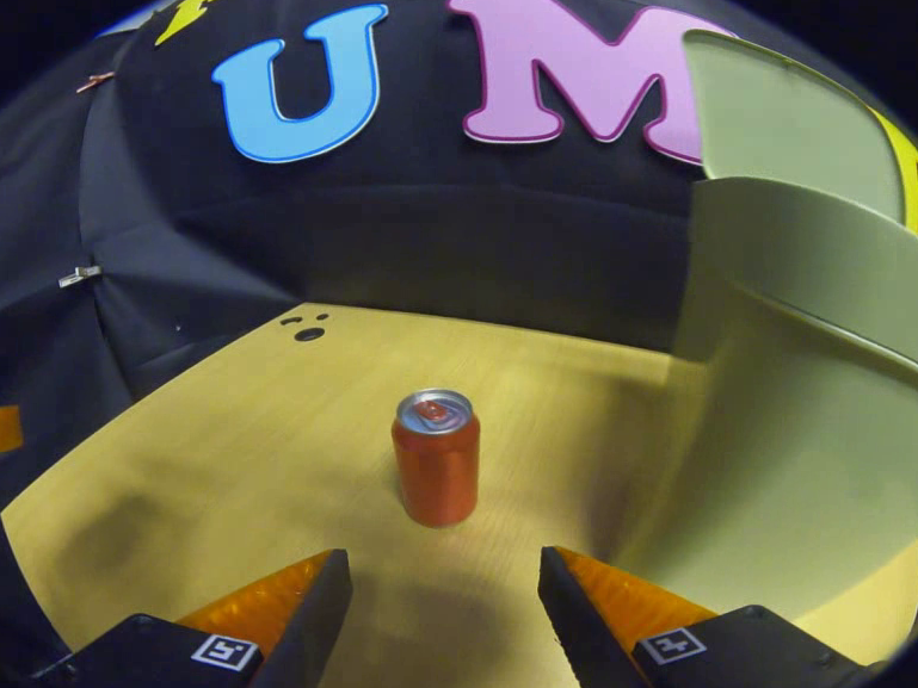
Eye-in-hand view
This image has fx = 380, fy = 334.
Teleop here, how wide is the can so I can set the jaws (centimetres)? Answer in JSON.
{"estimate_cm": 5.7}
